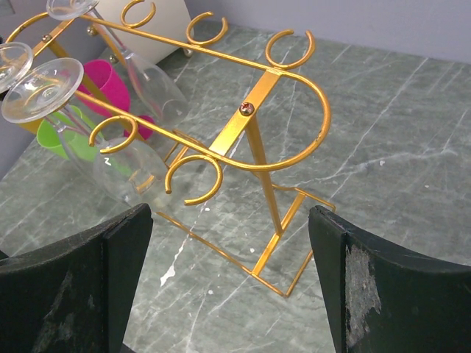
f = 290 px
Question: My fingers vs the rack located at 243,121: how far apart, left to right (metres)? Answer in JSON. Use signs: + is right.
Answer: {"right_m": 0.004}

Question: How far forward of the tool tip is the rack located at 243,121, along the tool axis (metres)? Answer in JSON.
Answer: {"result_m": 0.062}

